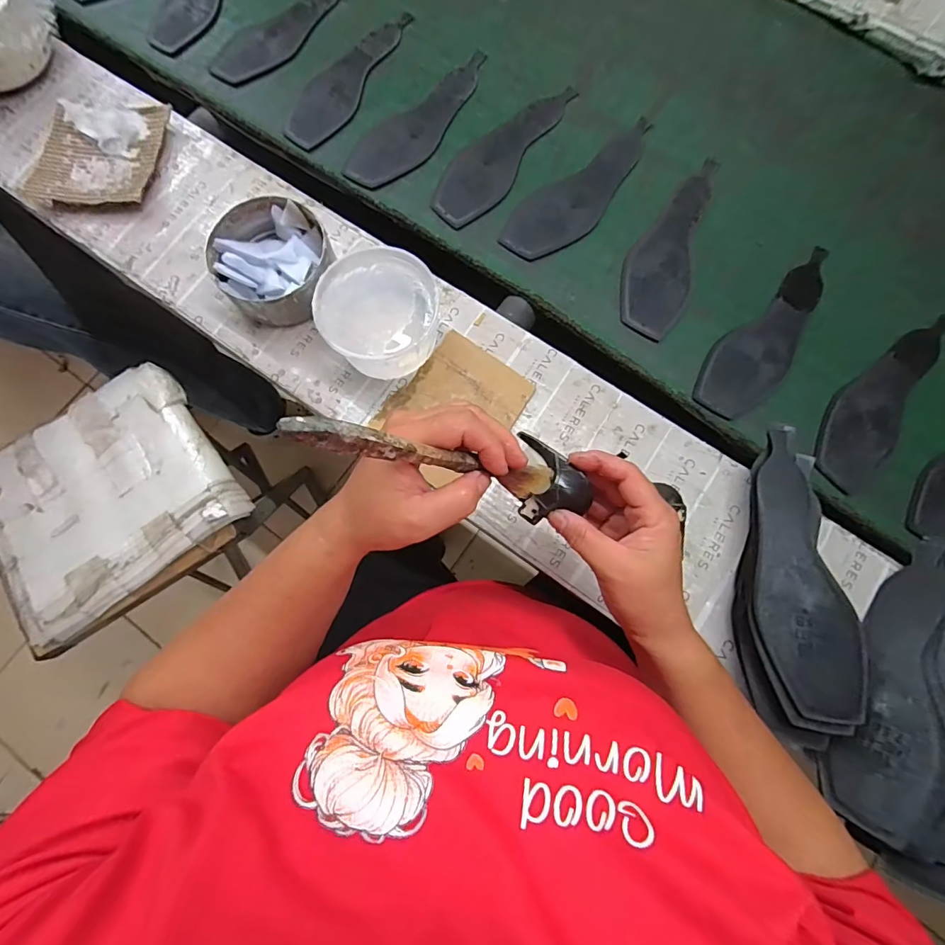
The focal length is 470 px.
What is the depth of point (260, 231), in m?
0.46
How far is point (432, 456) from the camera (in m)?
0.26
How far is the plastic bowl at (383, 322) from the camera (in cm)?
47.4
